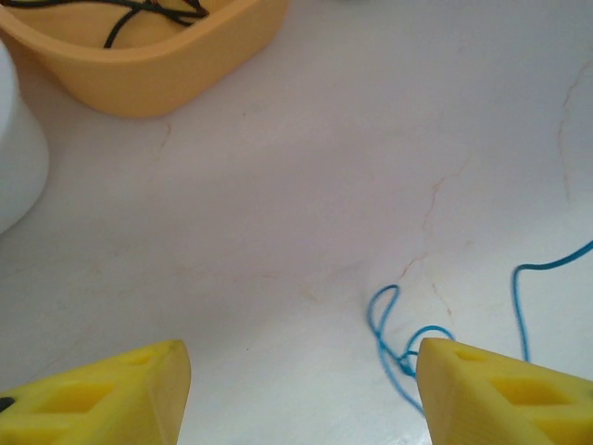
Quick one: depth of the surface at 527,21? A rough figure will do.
29 cm
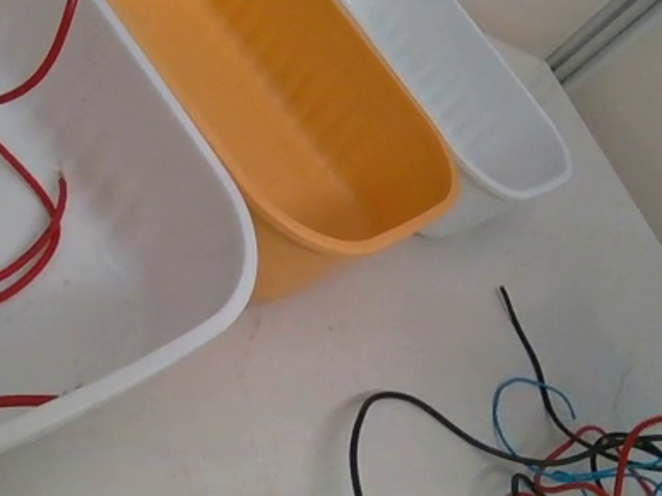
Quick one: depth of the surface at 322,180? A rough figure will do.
39 cm
